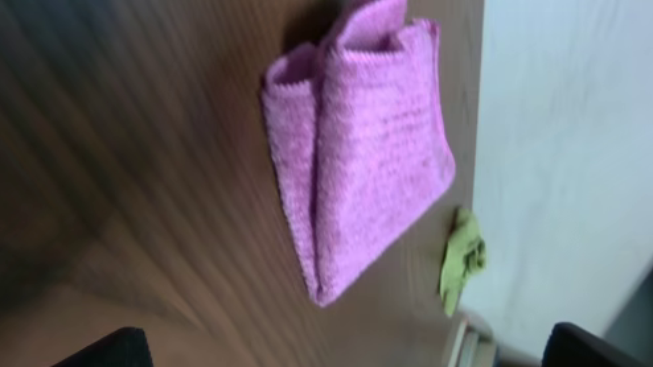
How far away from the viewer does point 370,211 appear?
0.22 metres

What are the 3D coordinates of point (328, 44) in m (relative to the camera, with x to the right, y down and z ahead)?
(0.001, -0.055, 0.172)

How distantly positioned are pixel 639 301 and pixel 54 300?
3.983 ft

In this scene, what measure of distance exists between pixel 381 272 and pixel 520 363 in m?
1.40

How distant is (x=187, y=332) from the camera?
0.17 metres

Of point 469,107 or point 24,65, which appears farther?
point 469,107

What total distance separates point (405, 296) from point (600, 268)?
2.248ft

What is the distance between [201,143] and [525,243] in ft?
3.18

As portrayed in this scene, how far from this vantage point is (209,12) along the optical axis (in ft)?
0.48

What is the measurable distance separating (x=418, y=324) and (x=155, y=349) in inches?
21.12

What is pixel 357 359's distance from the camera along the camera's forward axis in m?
0.39

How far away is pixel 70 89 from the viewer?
0.11 meters

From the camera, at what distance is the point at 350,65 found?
0.518 feet

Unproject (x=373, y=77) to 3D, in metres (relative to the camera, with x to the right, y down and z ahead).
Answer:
(0.018, -0.041, 0.166)

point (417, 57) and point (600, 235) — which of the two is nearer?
point (417, 57)

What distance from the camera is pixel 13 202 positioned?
0.345 ft

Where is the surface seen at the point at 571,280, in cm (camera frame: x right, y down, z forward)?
(59.5, 23.6, 101.2)

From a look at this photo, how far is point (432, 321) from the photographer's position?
0.74 meters

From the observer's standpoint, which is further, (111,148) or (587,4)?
(587,4)

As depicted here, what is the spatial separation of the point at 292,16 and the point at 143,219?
0.351 ft

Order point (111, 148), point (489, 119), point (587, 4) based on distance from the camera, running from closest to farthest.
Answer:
point (111, 148)
point (587, 4)
point (489, 119)

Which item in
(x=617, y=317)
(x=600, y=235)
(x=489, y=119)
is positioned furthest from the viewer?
(x=617, y=317)

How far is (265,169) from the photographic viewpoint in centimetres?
19.6
